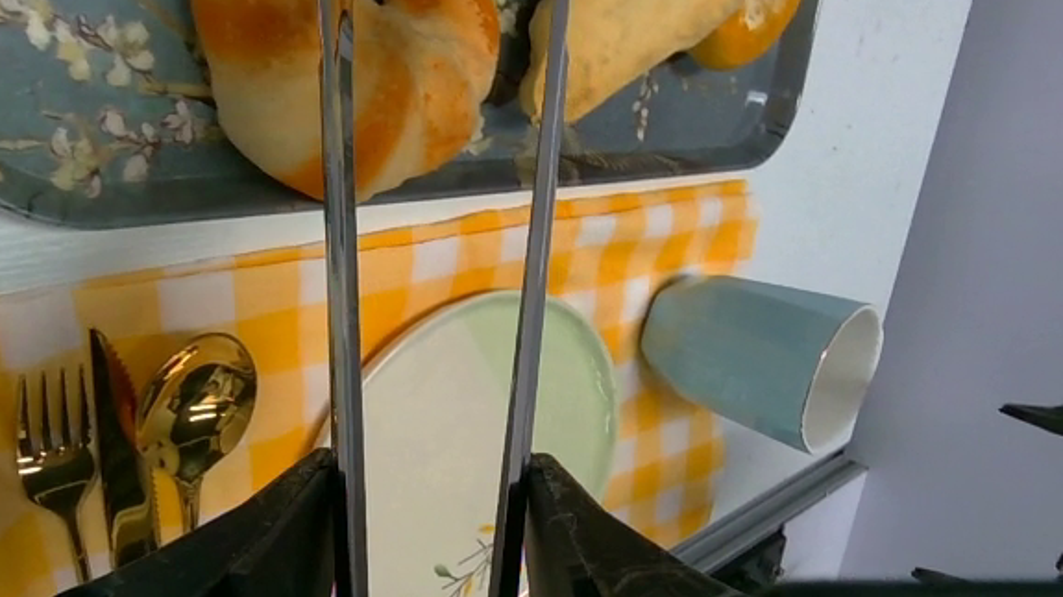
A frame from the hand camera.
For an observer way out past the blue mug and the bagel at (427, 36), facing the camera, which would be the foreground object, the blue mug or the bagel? the blue mug
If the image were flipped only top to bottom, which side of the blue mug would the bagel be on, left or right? left
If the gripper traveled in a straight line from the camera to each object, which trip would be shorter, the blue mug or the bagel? the bagel
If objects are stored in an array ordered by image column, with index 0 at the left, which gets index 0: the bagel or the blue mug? the bagel
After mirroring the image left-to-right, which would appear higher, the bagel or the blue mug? the bagel
